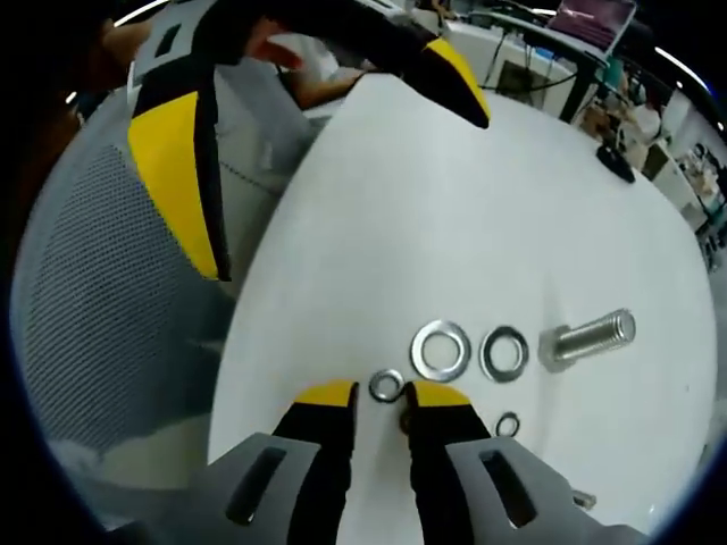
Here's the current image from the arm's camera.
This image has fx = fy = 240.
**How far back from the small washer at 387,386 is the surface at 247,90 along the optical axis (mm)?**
24 millimeters

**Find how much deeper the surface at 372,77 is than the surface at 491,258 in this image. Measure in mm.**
142 millimeters

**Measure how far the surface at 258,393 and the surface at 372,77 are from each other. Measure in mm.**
436 millimeters

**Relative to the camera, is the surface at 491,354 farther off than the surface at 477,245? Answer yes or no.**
no

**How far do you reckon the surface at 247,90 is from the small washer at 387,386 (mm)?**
259 millimeters

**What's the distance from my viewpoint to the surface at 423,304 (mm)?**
139 millimeters

